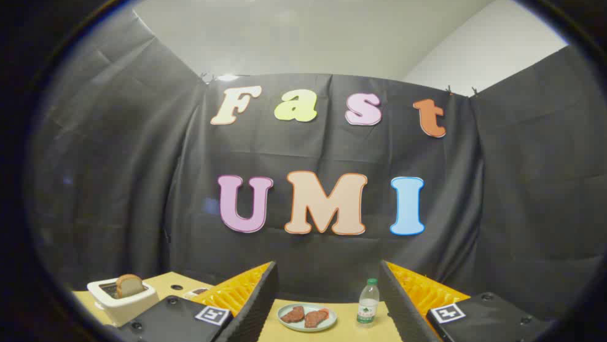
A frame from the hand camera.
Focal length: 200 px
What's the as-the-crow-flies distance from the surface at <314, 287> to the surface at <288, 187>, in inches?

21.0 inches

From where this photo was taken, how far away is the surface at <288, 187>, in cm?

89.5 centimeters

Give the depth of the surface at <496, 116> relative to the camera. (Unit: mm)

647 millimeters

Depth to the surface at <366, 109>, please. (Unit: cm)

95.9 centimeters

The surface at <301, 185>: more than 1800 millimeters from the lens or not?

no

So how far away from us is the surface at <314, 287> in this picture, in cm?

75.4 centimeters

